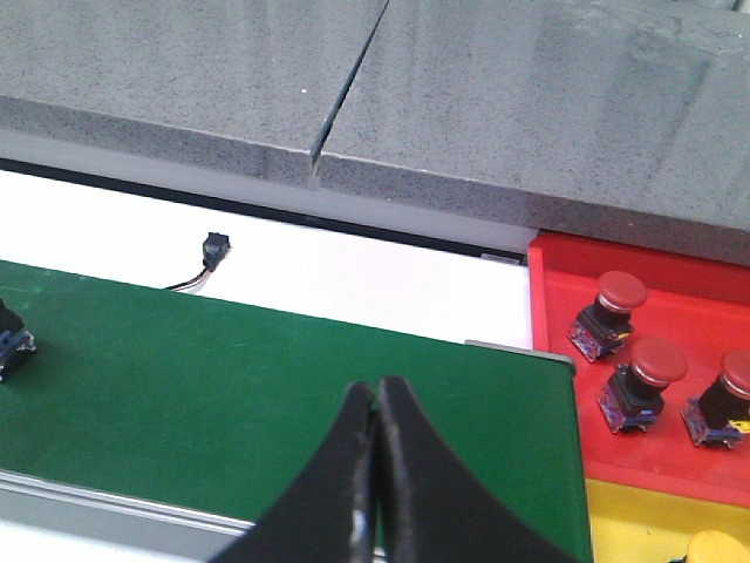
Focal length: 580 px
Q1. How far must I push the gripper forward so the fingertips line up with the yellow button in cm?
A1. ~14.6 cm.

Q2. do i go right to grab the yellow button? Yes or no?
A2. Yes.

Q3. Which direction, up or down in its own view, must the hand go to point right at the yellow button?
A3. Down.

